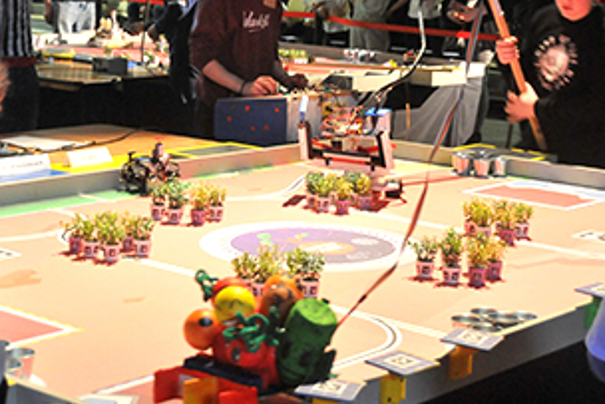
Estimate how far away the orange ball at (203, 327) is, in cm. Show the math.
Opposite edges: (203, 308), (202, 351)
True size ≈ 7.3 cm
Size in pixels = √((203 − 202)² + (351 − 308)²) = 43 px
Focal length ≈ 1140 px
Distance = focal length × true size / size in pixels = 1140 × 7.3 / 43 = 193.5 cm
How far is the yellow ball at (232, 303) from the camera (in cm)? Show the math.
Opposite edges: (212, 303), (256, 303)
True size ≈ 7.4 cm
Size in pixels = 256 − 212 = 44 px
Distance = focal length × true size / size in pixels = 1140 × 7.4 / 44 = 191.7 cm
